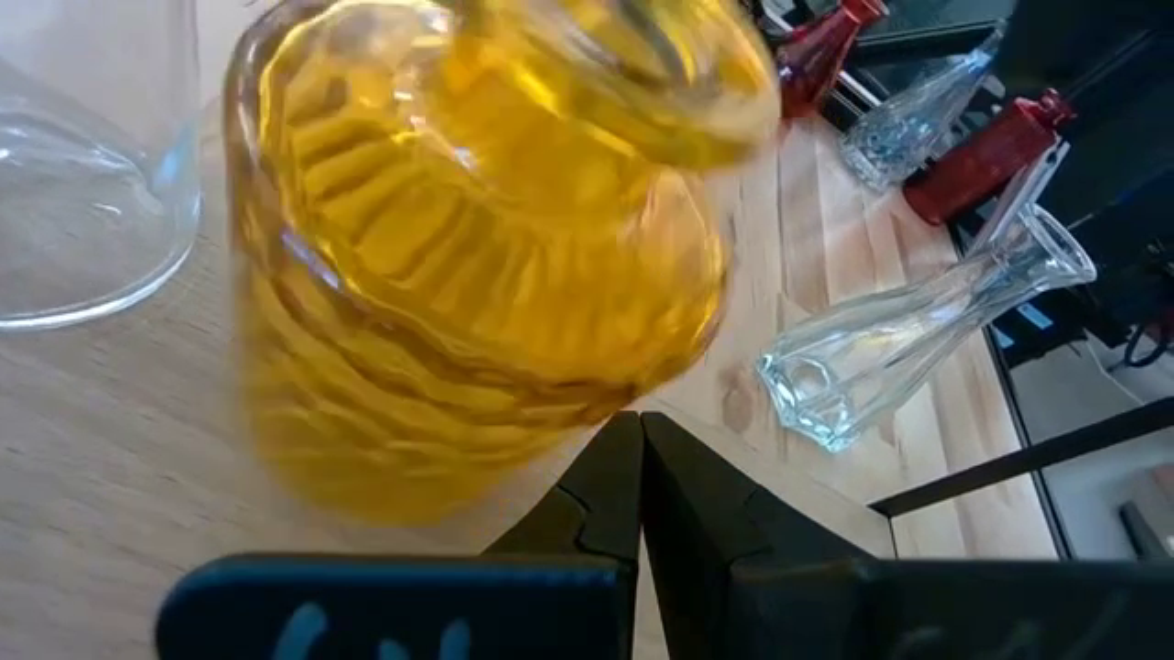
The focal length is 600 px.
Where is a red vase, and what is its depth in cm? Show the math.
Location: (984, 162)
Endpoints: (973, 133), (1007, 179)
Span in pixels = sqrt((1007 - 973)^2 + (179 - 133)^2) = 57 px
True span ≈ 5.1 cm
Depth = focal length * true span / span in pixels = 600 * 5.1 / 57 = 53.7 cm
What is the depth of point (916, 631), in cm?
3.6
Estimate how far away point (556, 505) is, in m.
0.068
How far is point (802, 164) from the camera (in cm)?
47.2
